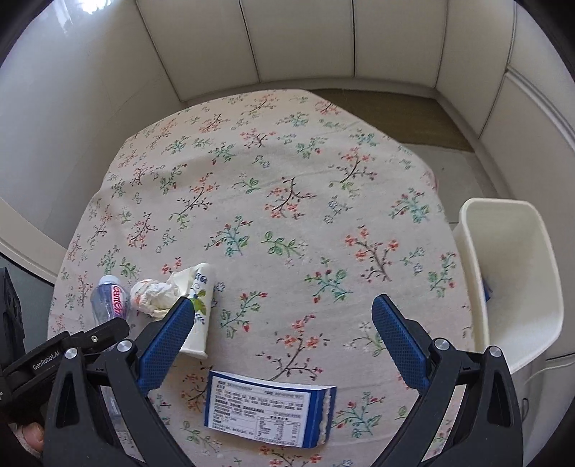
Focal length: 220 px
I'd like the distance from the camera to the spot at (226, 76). It's roughly 0.750m from the lens.
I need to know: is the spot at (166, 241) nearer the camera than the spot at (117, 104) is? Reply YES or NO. YES
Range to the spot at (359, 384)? Close to 0.149m.
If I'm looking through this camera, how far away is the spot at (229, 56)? 0.659m.
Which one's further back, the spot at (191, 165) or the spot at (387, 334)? The spot at (191, 165) is the farther one.
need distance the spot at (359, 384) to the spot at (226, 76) About 1.064m.
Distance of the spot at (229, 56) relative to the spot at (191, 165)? Around 0.742m.
